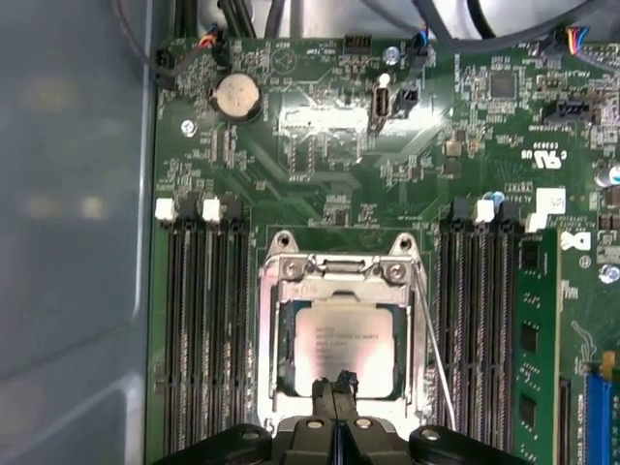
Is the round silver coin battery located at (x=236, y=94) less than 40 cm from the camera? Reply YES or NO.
YES
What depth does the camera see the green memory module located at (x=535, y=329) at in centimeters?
15.5 cm
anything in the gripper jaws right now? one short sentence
No, the jaws don't appear to be holding anything.
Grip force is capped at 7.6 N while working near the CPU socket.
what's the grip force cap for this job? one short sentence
The grip force is capped at 7.6 N.
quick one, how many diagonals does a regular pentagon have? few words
Five diagonals
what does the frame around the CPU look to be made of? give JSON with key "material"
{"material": "metal"}
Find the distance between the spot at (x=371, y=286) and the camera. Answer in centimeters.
17.1 cm
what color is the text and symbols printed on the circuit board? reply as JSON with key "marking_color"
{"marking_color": "white"}
